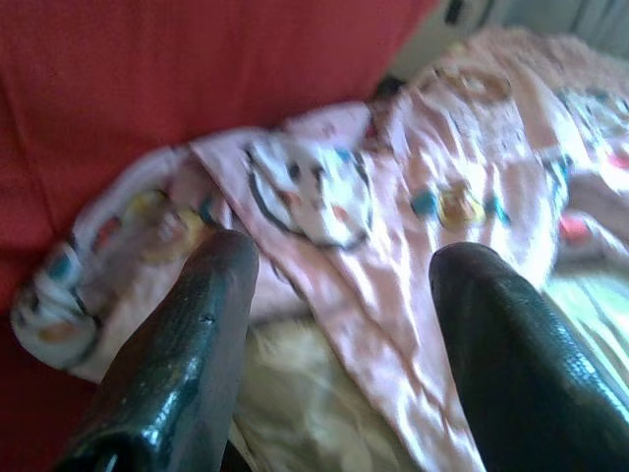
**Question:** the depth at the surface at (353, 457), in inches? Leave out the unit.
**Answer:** 15.0

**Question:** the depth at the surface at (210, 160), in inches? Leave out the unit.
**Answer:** 17.6

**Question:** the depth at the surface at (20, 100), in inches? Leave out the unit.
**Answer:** 11.5

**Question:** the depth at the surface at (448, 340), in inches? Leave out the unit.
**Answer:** 3.7

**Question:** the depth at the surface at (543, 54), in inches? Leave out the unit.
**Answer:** 42.7

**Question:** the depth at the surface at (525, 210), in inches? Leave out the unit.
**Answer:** 20.1

